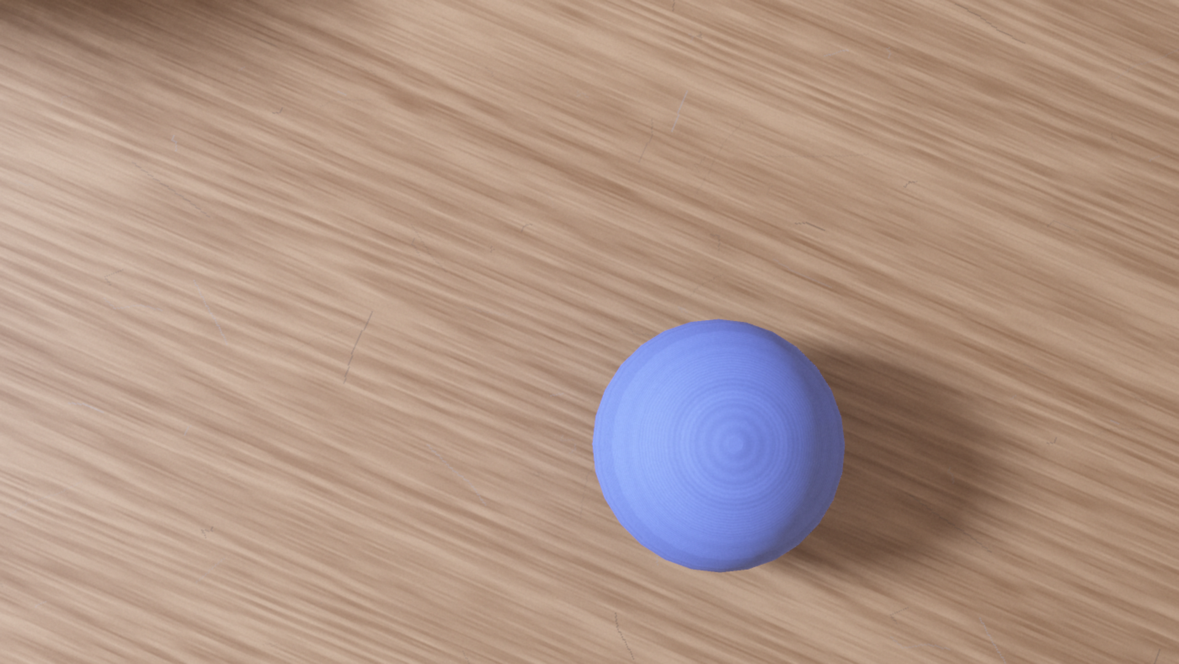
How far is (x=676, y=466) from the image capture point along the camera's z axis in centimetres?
20.8

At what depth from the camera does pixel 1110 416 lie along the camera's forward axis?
0.258 m

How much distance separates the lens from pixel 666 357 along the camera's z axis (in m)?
0.217

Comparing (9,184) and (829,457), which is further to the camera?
(9,184)

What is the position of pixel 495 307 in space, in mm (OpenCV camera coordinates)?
(-21, -5, 257)

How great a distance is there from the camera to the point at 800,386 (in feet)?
0.702

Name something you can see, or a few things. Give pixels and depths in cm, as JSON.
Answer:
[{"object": "ball", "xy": [718, 446], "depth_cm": 20.6}]

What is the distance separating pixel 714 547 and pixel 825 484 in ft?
0.078

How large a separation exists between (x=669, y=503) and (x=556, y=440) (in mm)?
50

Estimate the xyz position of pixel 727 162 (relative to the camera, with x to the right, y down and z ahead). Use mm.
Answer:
(31, -38, 262)

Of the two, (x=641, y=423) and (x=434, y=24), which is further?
(x=434, y=24)

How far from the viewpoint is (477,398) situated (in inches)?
10.06

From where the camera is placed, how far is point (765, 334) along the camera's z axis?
0.733 ft

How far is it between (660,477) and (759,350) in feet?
0.098

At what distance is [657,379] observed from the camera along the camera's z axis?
21.5 centimetres

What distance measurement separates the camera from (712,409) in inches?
8.18

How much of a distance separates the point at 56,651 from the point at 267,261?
94 millimetres
